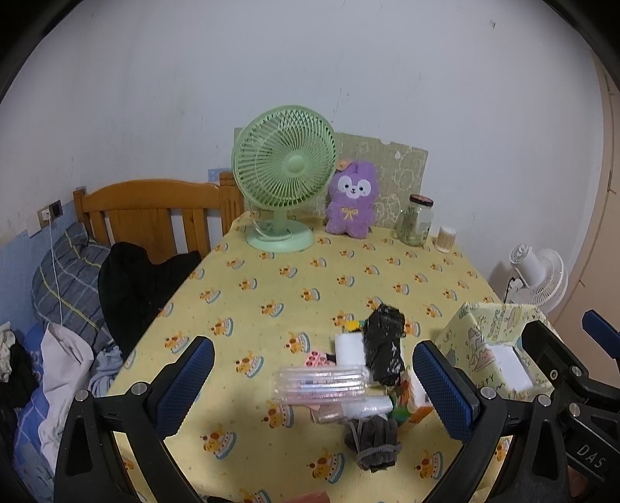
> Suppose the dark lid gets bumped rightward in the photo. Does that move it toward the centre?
no
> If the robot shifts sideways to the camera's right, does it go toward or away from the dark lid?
toward
